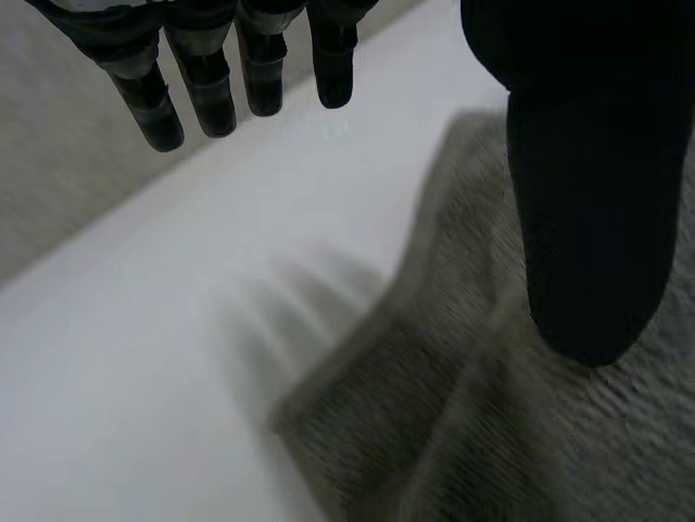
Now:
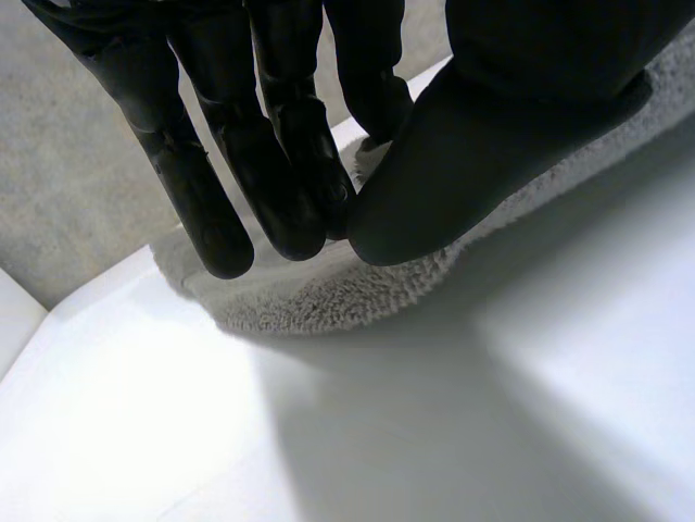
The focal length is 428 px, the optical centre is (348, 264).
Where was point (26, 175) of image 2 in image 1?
out of view
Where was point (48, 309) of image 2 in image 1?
out of view
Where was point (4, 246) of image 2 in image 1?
out of view
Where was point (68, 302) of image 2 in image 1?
out of view
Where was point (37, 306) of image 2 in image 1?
out of view
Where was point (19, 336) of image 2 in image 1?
out of view
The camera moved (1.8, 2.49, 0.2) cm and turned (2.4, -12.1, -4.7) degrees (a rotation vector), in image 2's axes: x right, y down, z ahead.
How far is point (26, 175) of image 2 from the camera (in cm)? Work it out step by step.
Same point in image 1: out of view, so can't triangulate
Estimated depth ~ 57.5 cm
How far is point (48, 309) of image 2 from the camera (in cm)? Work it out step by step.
Same point in image 1: out of view, so can't triangulate
Estimated depth ~ 63.0 cm
